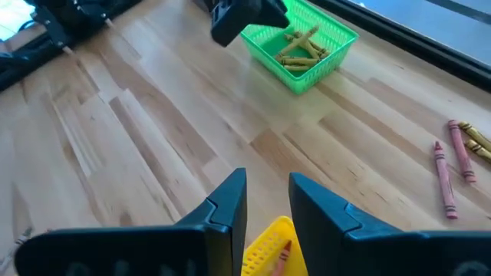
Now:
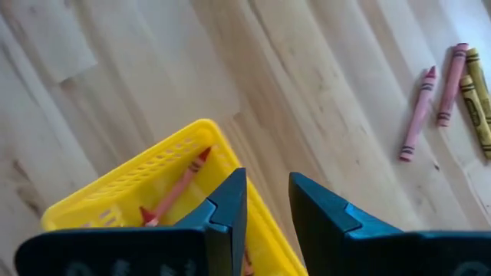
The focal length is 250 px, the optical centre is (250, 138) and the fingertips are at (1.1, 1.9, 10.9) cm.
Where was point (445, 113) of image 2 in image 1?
[467, 171]
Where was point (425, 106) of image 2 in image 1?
[445, 170]
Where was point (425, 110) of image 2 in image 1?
[447, 173]
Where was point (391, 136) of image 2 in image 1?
[430, 201]
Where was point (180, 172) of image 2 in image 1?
[275, 261]
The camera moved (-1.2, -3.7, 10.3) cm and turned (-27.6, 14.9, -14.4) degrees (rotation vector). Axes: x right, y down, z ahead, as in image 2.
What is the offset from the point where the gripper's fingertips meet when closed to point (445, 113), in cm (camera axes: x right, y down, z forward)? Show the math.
Same point in image 1: (467, 171)
Lens distortion: small
Without the rotation = (467, 171) rotated by (27.6, -14.9, 14.4) degrees = (375, 91)
Shift in x = 375 - 445 = -70 px
Pixels from centre = 375 - 250 = 125 px
Depth = (focal length * move right - pixels from centre * move ahead) / shift = (250 * (-1.2) - 125 * 10.3) / (-70) = (-300 - 1287.5) / (-70) = -1587.5 / (-70) = 22.7 cm
Right of the camera ~ 17.9 cm
Down from the camera ~ -2.3 cm
Offset = (right, down, depth) - fingertips = (17.9, -2.3, 22.7) - (1.1, 1.9, 10.9) = (16.8, -4.2, 11.8) cm
Between the fingers? no
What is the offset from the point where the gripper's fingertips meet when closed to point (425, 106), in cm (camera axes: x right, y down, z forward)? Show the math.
Same point in image 1: (445, 170)
Lens distortion: small
Without the rotation = (445, 170) rotated by (27.6, -14.9, 14.4) degrees = (361, 86)
Shift in x = 361 - 425 = -64 px
Pixels from centre = 361 - 250 = 111 px
Depth = (focal length * move right - pixels from centre * move ahead) / shift = (250 * (-1.2) - 111 * 10.3) / (-64) = (-300 - 1143.3) / (-64) = -1443.3 / (-64) = 22.6 cm
Right of the camera ~ 16.1 cm
Down from the camera ~ -2.9 cm
Offset = (right, down, depth) - fingertips = (16.1, -2.9, 22.6) - (1.1, 1.9, 10.9) = (15.0, -4.8, 11.7) cm
Between the fingers? no
